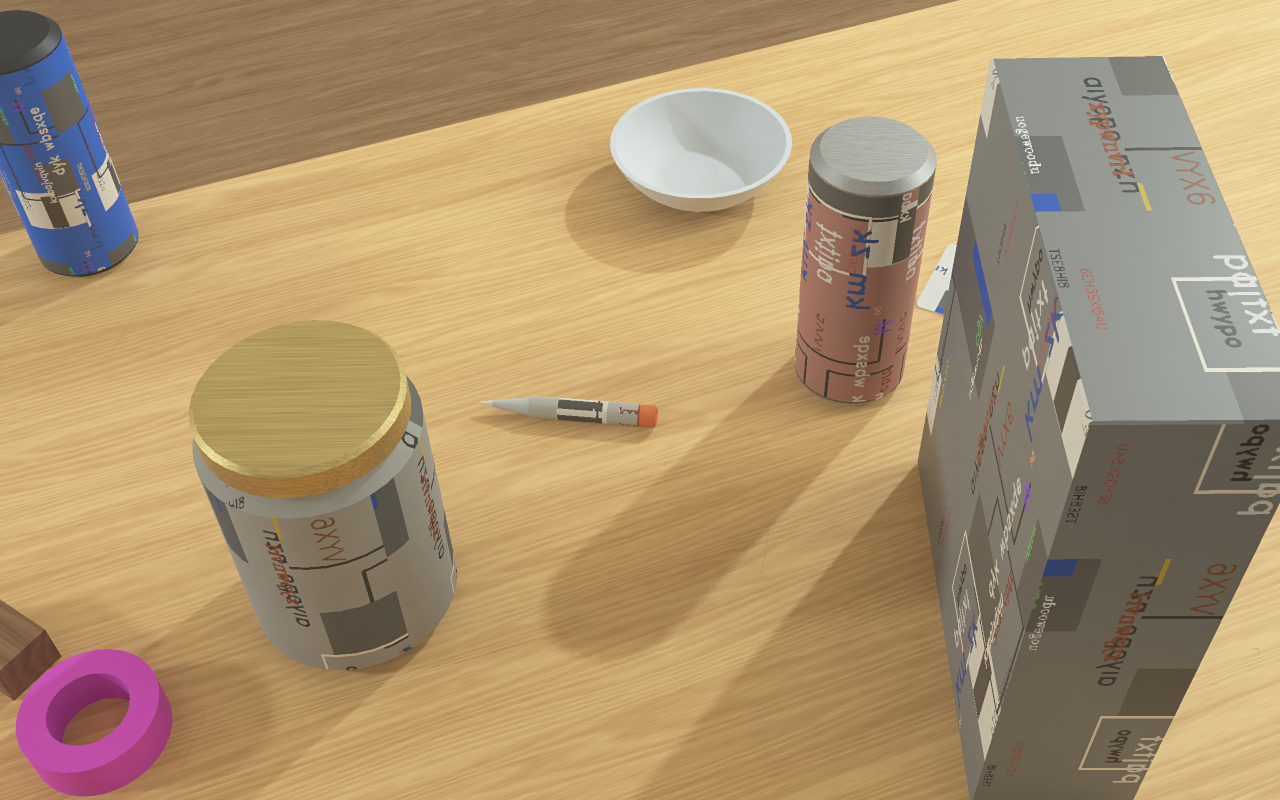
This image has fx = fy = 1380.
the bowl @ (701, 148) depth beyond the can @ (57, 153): 11.2 centimetres
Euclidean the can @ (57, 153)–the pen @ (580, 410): 29.1 centimetres
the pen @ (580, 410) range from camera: 65.3 centimetres
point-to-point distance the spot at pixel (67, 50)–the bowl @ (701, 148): 33.8 centimetres
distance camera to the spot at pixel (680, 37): 253.0 centimetres
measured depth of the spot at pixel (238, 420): 49.6 centimetres
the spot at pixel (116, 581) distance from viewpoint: 60.5 centimetres
